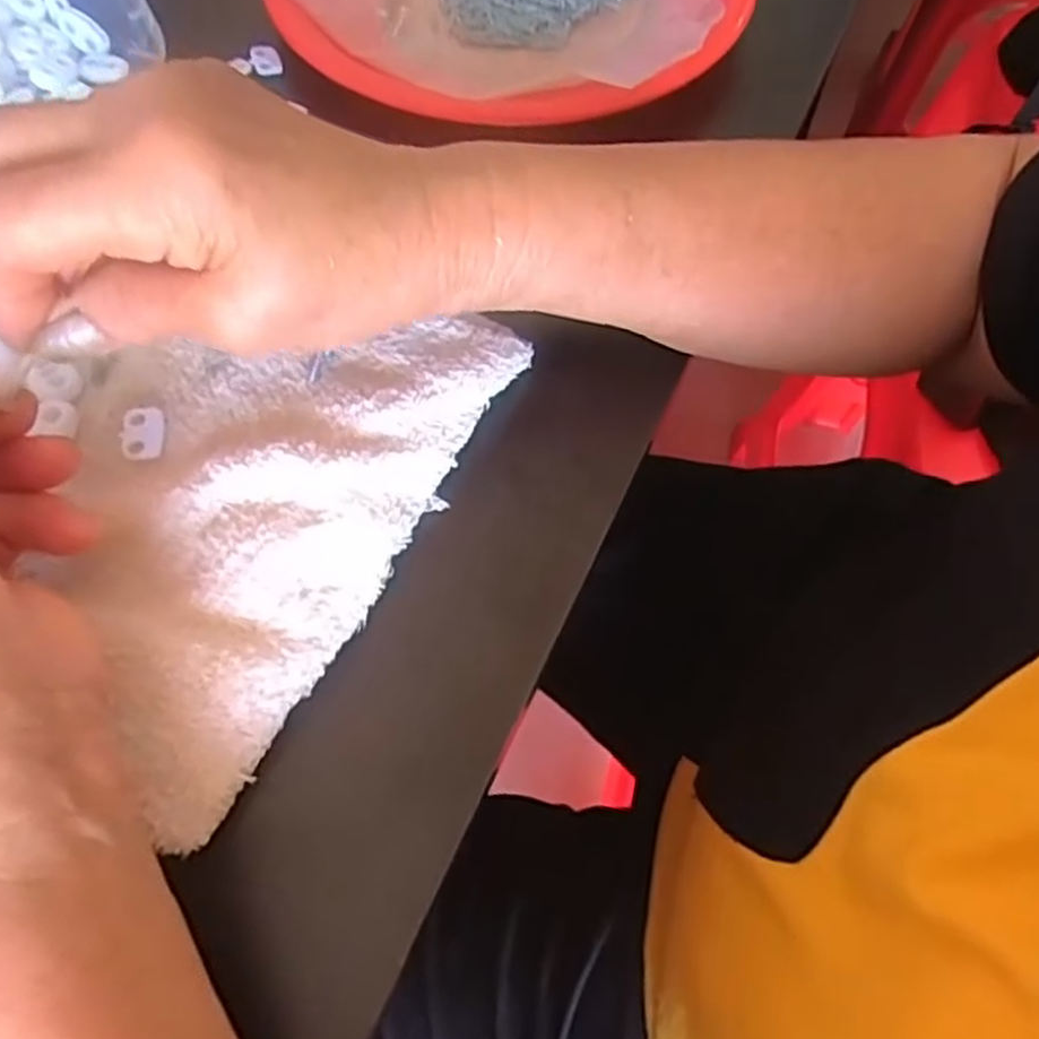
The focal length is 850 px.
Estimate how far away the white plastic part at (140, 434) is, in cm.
27.9
